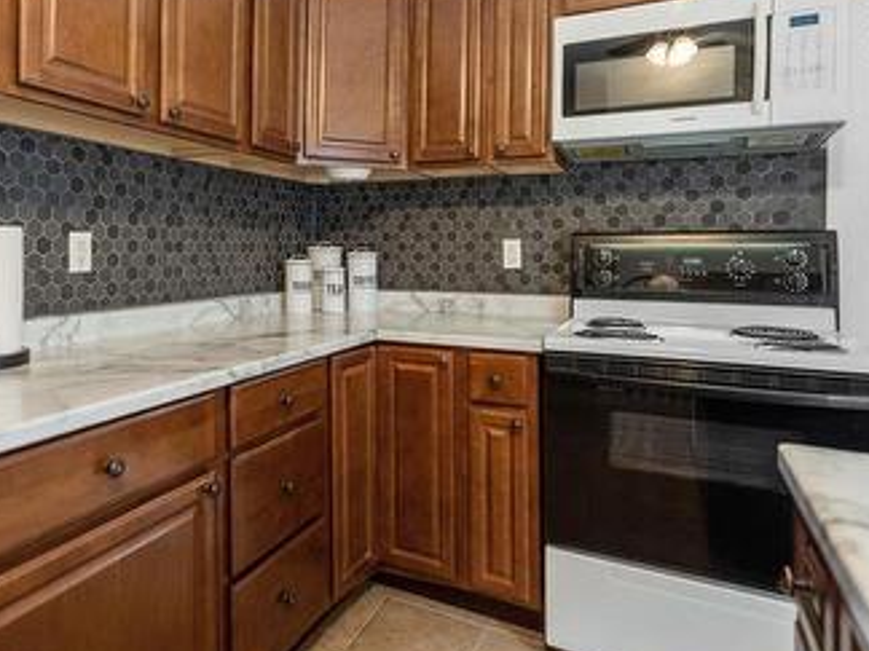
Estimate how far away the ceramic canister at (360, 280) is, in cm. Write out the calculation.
Endpoints: (362, 247), (362, 312)
Physical span ≈ 27.0 cm
Span in pixels = 312 - 247 = 65 px
Focal length ≈ 610 px
Distance = focal length * physical span / span in pixels = 610 * 27.0 / 65 = 253.4 cm
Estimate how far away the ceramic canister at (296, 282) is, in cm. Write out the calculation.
Endpoints: (298, 257), (298, 316)
Physical span ≈ 24.3 cm
Span in pixels = 316 - 257 = 59 px
Distance = focal length * physical span / span in pixels = 610 * 24.3 / 59 = 251.2 cm
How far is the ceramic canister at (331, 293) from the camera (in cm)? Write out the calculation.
Endpoints: (333, 267), (333, 314)
Physical span ≈ 19.2 cm
Span in pixels = 314 - 267 = 47 px
Distance = focal length * physical span / span in pixels = 610 * 19.2 / 47 = 249.2 cm
